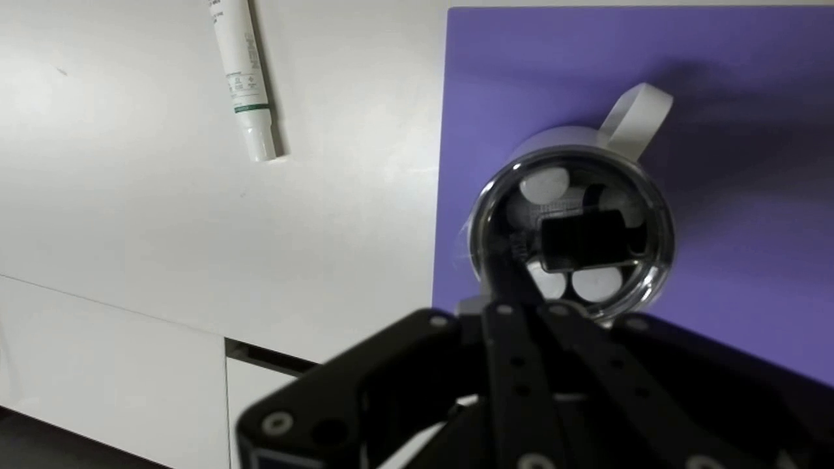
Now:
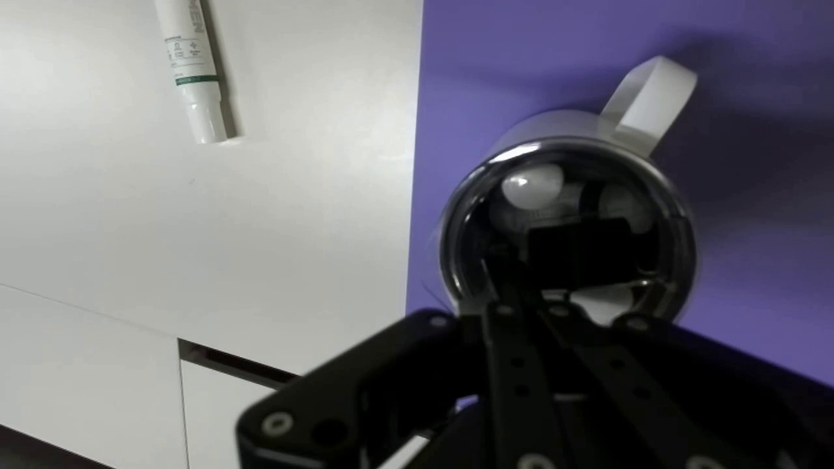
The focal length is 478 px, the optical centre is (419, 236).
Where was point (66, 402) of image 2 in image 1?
[117, 402]
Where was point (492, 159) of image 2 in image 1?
[511, 165]
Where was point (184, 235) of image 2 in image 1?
[233, 243]
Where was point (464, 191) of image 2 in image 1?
[487, 193]
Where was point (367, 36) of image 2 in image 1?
[399, 68]
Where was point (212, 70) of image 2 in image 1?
[265, 99]
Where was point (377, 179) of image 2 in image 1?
[407, 189]
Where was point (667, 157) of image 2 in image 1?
[657, 164]
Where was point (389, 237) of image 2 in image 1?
[418, 240]
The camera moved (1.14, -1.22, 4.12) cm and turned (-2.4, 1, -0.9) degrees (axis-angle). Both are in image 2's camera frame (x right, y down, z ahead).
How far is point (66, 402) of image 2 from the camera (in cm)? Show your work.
In image 1: (117, 402)
Lens distortion: small
Corrected for the turn = (117, 402) rotated by (2.4, -1, 0.9) degrees = (107, 377)
Disparity in x = 107 - 66 = 41 px
Pixels from centre = 107 - 419 = -312 px
Depth = (focal length · move right - pixels from centre · move ahead) / disparity = (478 · 1.14 - (-312) · 4.12) / 41 = (544.92 - (-1285.44)) / 41 = 1830.36 / 41 = 44.6 cm
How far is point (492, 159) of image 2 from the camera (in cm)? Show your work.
In image 1: (511, 165)
Lens distortion: small
Corrected for the turn = (511, 165) rotated by (2.4, -1, 0.9) degrees = (504, 146)
Disparity in y = 146 - 159 = -13 px
Pixels from centre = 146 - 236 = -90 px
Depth = (focal length · move down - pixels from centre · move ahead) / disparity = (478 · (-1.22) - (-90) · 4.12) / (-13) = (-583.16 - (-370.8)) / (-13) = -212.36 / (-13) = 16.3 cm
